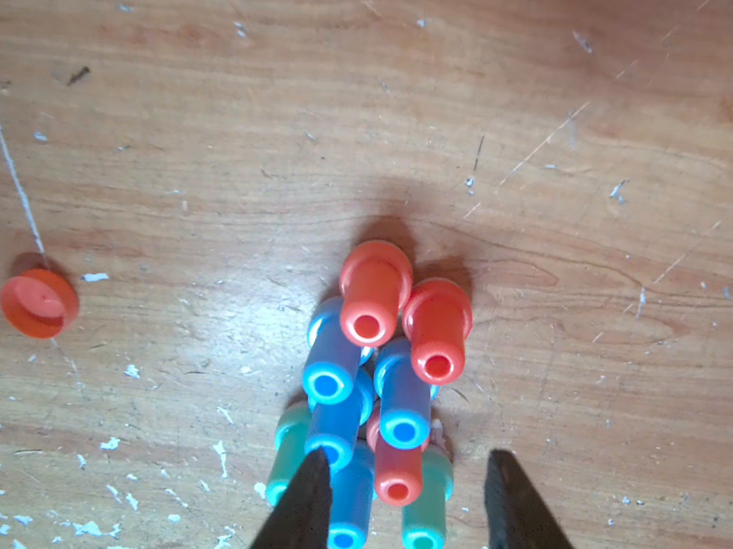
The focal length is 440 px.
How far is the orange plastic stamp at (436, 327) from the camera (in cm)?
14.8
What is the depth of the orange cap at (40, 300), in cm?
18.2
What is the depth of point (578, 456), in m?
0.198
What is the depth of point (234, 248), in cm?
16.9
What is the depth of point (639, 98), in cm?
14.4
